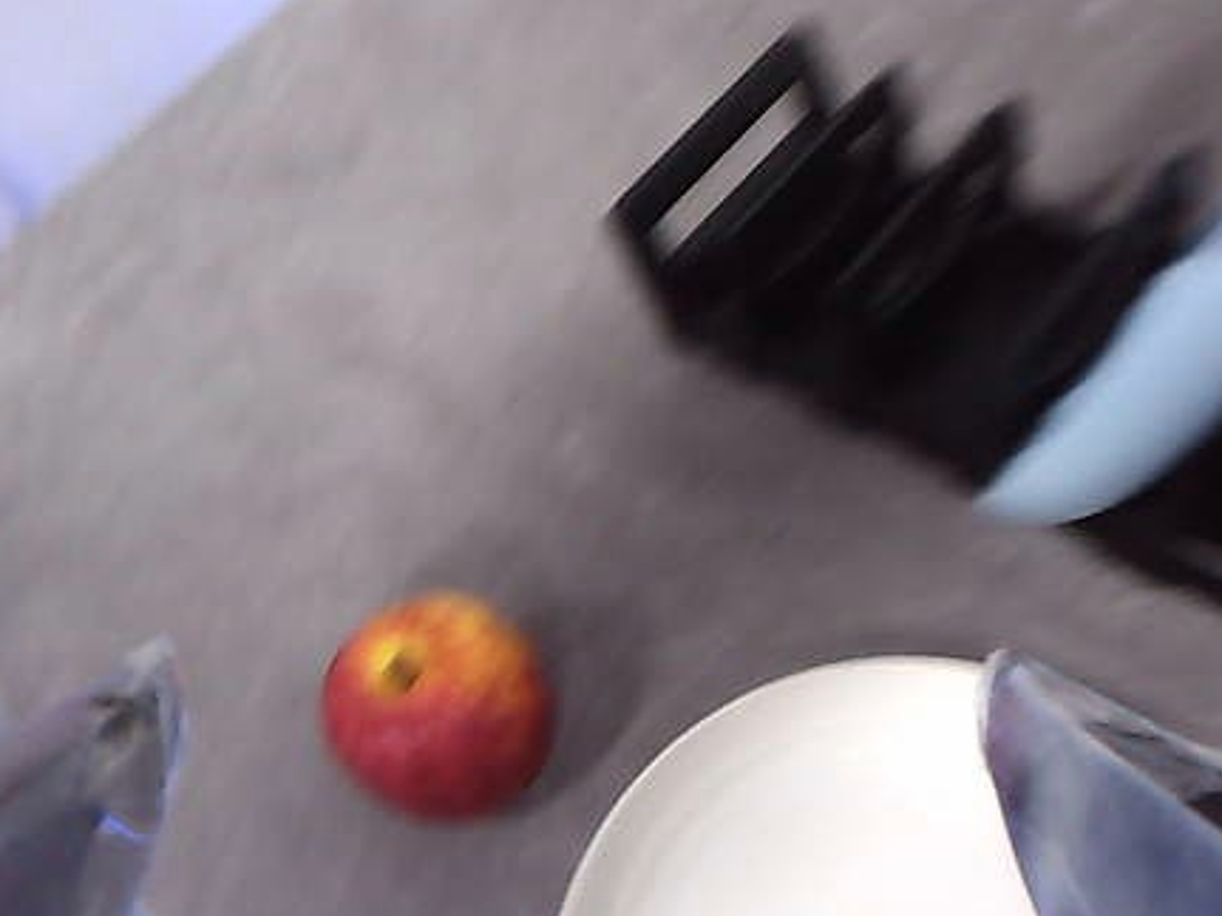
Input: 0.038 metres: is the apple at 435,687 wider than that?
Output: yes
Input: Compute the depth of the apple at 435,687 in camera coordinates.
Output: 41.3 centimetres
